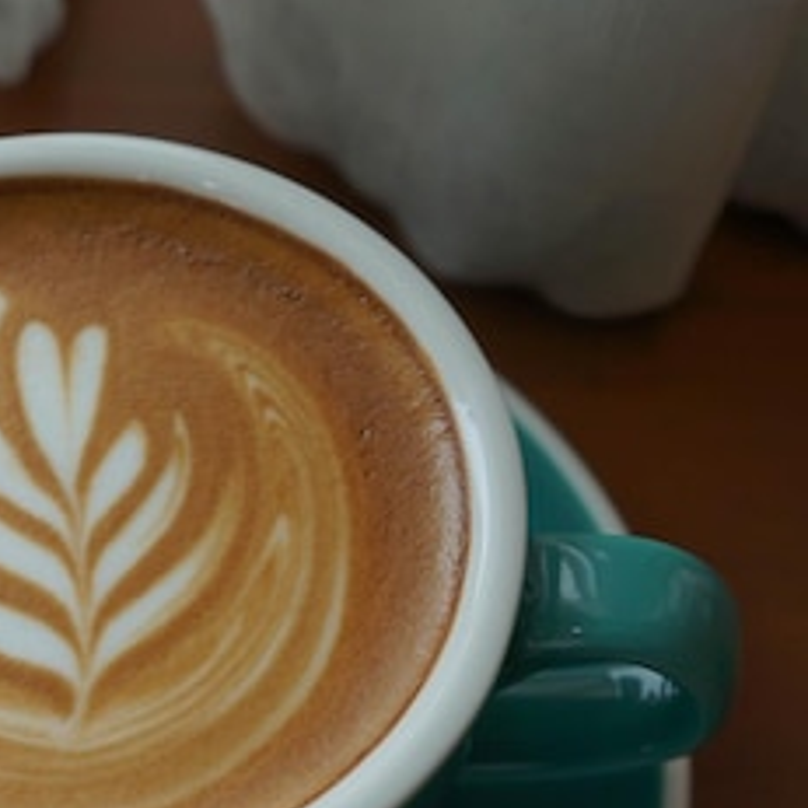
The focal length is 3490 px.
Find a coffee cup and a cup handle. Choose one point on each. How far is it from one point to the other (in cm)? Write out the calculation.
Coffee cup: pixel (92, 568), depth ~ 41.2 cm
Cup handle: pixel (610, 659), depth ~ 40.3 cm
Gap in the image plane ~ 6.1 cm
Depth gap = 41.2 - 40.3 = 0.9 cm
Straight-line distance = sqrt(gap in the image plane**2 + depth gap**2) = sqrt(6.1**2 + 0.9**2) = 6.2 cm
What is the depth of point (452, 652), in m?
0.394
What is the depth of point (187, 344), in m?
0.426
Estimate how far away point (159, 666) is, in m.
0.404
